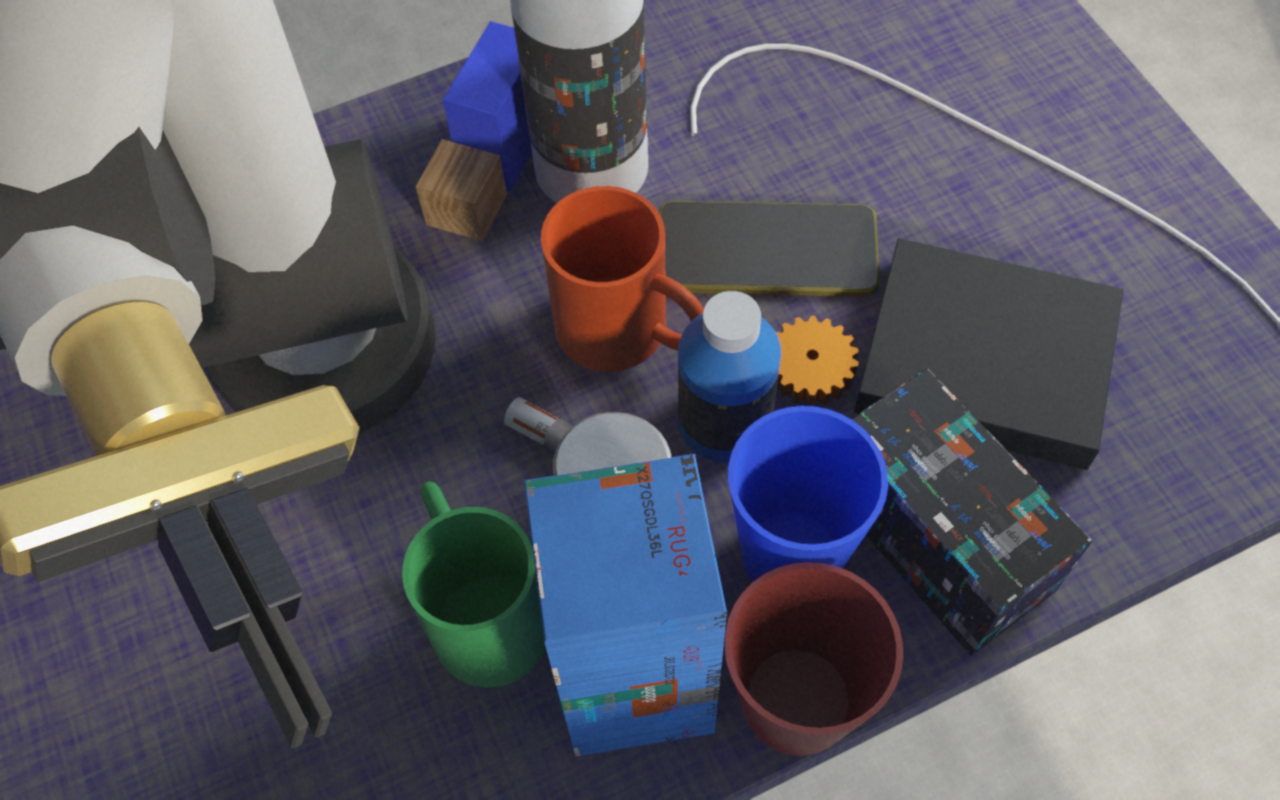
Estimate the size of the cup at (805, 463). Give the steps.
Physical size ≈ 8.2 cm
Opposite edges: (796, 407), (821, 562)
Apparent size = √((821 - 796)² + (562 - 407)²) = 157 px
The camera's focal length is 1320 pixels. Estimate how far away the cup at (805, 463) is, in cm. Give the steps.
Distance from the camera = focal length × physical size / apparent size = 1320 × 8.2 / 157 = 68.9 cm
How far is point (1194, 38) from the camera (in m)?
2.180
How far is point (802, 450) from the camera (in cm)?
70.1
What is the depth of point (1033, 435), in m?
0.751
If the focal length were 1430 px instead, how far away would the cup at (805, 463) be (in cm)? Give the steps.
Distance from the camera = focal length × physical size / apparent size = 1430 × 8.2 / 157 = 74.7 cm
